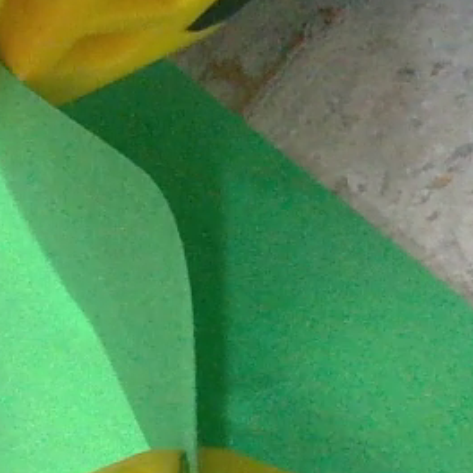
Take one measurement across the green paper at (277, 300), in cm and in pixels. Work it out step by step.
Actual size ≈ 3.7 cm
Edge pixels: (199, 398), (351, 210)
Size in pixels = √((351 − 199)² + (398 − 210)²) = 242 px
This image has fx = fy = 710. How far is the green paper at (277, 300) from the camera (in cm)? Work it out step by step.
Distance = focal length × actual size / size in pixels = 710 × 3.7 / 242 = 10.9 cm
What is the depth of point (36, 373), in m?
0.127
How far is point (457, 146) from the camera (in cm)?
9.5
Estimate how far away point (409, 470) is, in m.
0.095
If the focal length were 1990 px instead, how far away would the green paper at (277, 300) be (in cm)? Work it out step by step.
Distance = focal length × actual size / size in pixels = 1990 × 3.7 / 242 = 30.4 cm
